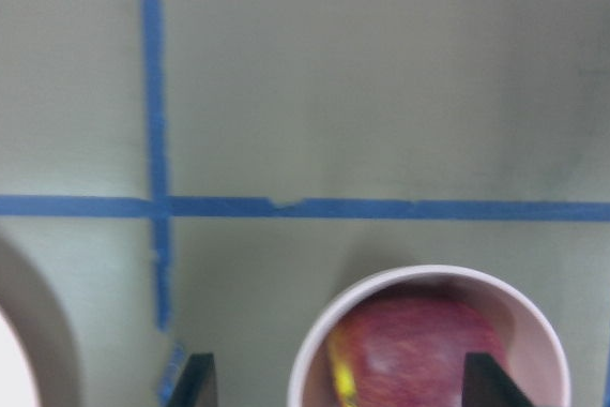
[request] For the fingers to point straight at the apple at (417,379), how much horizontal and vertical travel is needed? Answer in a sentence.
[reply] Adjust 3.4 cm right and 2.1 cm down.
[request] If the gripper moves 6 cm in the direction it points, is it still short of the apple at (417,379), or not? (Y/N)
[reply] N.
